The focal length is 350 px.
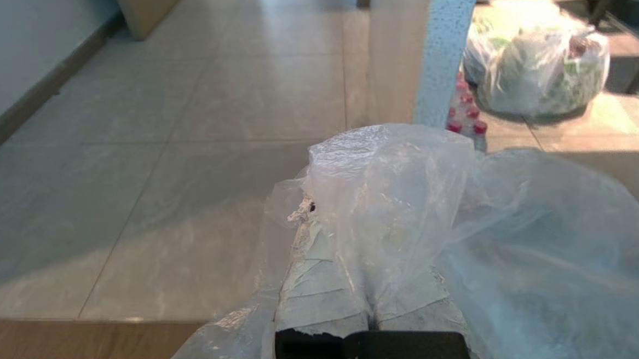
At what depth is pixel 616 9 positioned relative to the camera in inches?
66.41

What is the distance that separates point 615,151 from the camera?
110.3cm

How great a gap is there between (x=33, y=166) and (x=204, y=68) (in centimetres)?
75.2

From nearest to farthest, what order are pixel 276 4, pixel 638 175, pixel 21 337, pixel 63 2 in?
pixel 21 337
pixel 638 175
pixel 63 2
pixel 276 4

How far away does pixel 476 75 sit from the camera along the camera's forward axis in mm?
1336

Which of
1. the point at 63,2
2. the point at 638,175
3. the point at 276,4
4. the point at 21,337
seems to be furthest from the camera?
the point at 276,4

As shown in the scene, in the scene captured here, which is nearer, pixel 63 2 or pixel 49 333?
pixel 49 333

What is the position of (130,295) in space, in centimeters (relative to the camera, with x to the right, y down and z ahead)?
(-43.8, 26.9, 81.1)

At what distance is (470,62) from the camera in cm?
132.8

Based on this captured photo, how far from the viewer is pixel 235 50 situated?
5.561 feet

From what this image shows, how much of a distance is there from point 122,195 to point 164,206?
0.15 meters

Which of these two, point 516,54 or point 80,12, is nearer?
point 516,54

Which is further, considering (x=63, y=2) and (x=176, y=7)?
(x=176, y=7)

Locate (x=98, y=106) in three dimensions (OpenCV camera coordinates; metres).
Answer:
(-0.869, -0.287, 1.387)

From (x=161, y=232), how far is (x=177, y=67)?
0.94 metres

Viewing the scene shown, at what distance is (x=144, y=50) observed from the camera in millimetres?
1733

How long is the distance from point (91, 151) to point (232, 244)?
26.58 inches

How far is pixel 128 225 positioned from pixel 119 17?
149.9cm

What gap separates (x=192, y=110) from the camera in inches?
52.90

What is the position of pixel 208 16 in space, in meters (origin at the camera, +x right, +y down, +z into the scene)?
(-0.632, -0.927, 2.014)

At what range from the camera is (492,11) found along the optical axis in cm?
190.6

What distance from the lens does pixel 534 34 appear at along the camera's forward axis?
1.16 meters

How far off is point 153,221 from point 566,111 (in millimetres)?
1367
